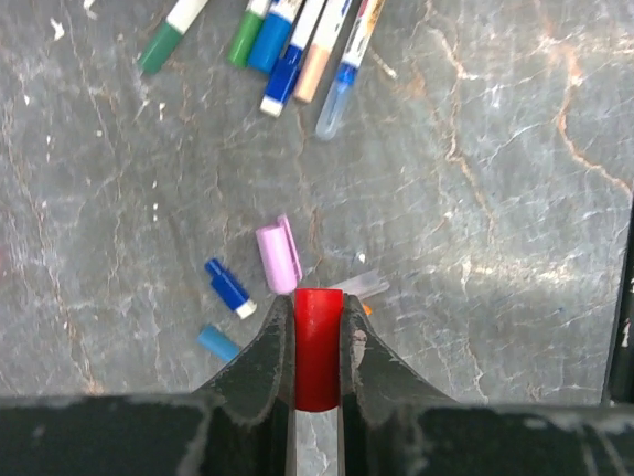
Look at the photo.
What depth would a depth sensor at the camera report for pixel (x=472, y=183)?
28.4 cm
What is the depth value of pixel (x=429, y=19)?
27.2 cm
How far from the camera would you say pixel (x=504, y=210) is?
28.6 cm
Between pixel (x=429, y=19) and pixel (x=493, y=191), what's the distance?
10.6 cm
